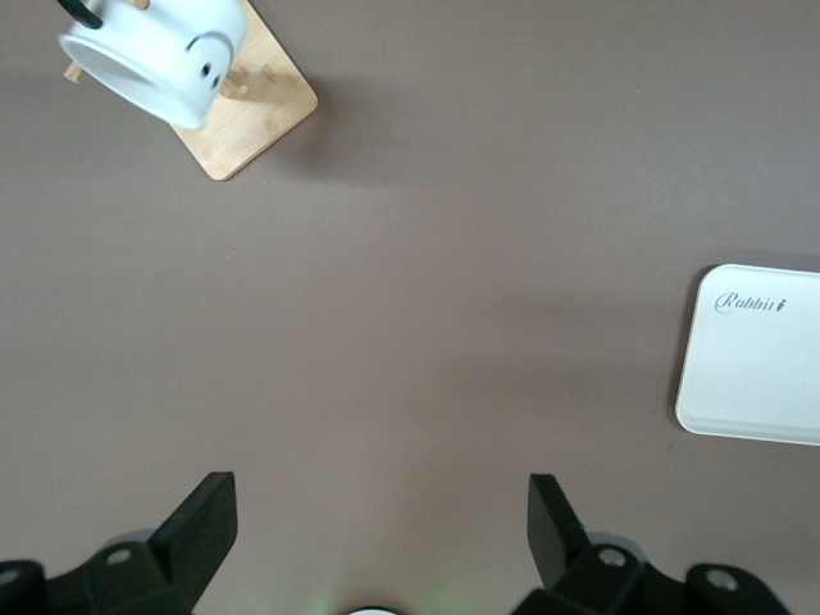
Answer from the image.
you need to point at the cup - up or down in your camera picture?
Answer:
Up.
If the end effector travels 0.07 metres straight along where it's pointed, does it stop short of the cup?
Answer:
Yep.
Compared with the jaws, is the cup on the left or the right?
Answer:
Left.
